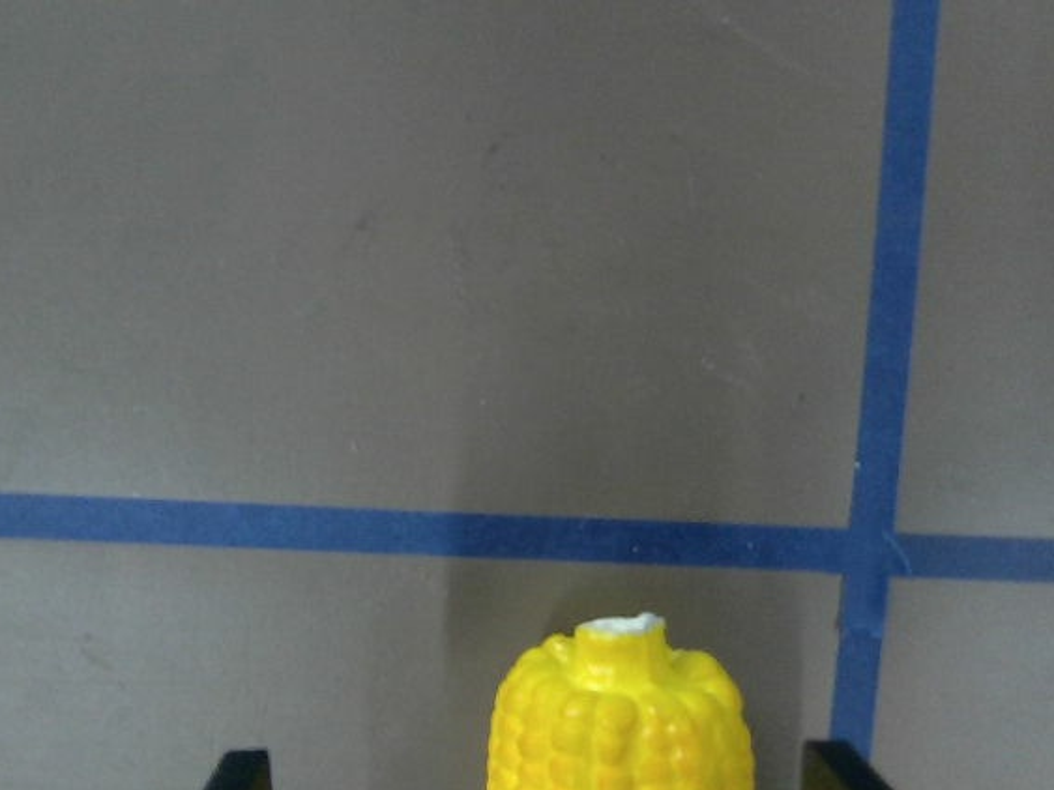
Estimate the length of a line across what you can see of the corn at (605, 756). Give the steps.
True span ≈ 4.8 cm
Edge pixels: (489, 756), (751, 756)
Apparent span = 751 - 489 = 262 px
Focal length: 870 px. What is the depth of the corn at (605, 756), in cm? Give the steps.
Depth = focal length × true span / apparent span = 870 × 4.8 / 262 = 15.9 cm
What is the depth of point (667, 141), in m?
0.180
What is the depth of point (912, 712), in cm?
19.3
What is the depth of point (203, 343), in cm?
18.4
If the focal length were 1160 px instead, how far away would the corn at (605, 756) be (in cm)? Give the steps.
Depth = focal length × true span / apparent span = 1160 × 4.8 / 262 = 21.3 cm
